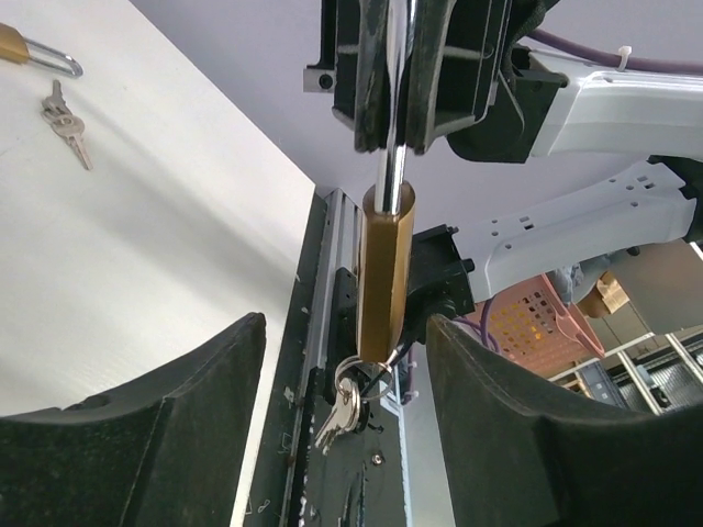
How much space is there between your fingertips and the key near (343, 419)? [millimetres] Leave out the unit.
252
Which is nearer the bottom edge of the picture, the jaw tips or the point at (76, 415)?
the point at (76, 415)
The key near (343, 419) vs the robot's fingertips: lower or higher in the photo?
lower
